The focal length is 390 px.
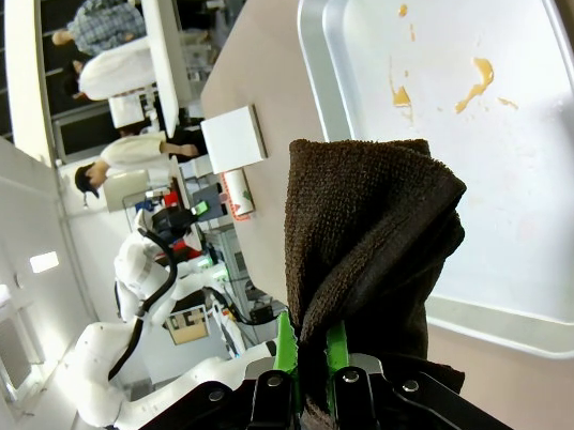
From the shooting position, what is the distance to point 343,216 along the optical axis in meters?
0.12

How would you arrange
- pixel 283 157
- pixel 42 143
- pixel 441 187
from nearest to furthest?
pixel 441 187 < pixel 283 157 < pixel 42 143

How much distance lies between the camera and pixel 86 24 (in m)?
3.10

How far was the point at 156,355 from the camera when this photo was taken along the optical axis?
16.805 feet

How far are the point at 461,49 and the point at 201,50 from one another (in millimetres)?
3988

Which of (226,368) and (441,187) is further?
(226,368)

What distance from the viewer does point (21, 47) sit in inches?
181.52

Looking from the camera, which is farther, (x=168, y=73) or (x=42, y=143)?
(x=42, y=143)

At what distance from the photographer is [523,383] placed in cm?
27.0

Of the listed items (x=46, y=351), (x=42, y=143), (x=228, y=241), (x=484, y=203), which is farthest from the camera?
(x=42, y=143)

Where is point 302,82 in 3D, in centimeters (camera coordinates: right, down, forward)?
(2.0, -17.9, 50.9)

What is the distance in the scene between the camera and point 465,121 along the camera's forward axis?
0.27 metres

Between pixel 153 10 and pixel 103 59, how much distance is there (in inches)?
70.91

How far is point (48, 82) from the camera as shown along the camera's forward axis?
16.457 feet

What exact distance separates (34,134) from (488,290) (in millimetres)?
6084

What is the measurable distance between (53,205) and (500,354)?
5688 mm

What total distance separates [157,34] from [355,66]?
5.598 ft

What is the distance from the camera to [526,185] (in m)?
0.23

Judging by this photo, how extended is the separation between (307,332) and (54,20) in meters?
6.75

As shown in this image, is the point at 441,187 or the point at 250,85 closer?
the point at 441,187

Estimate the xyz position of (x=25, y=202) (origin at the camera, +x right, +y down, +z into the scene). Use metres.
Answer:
(-3.019, -0.152, 3.801)

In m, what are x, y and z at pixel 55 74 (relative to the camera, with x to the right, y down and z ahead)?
(-3.586, -2.175, 5.022)

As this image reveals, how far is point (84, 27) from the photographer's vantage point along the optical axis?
121.91 inches
